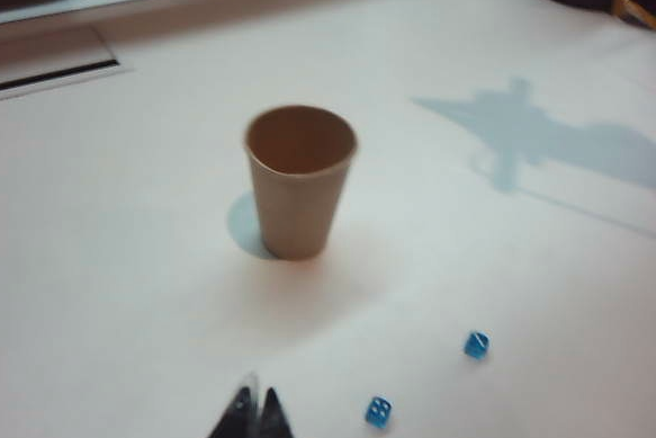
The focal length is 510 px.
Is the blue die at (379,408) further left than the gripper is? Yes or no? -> No.
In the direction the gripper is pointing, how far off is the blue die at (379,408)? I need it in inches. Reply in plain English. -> The forward offset of the blue die at (379,408) from the gripper's fingertips along the gripper's axis is 5.2 in.
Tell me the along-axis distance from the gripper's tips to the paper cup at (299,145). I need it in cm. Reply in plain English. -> For the fingertips to be even with the paper cup at (299,145), the arm must advance 27.2 cm.
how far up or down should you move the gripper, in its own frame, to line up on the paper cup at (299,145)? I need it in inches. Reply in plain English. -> The up/down offset of the paper cup at (299,145) from the tool axis, in the gripper's own frame, is 2.4 in down.
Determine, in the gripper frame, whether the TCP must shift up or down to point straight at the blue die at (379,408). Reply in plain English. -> For pointing at the blue die at (379,408), the required vertical shift in the gripper's frame is down.
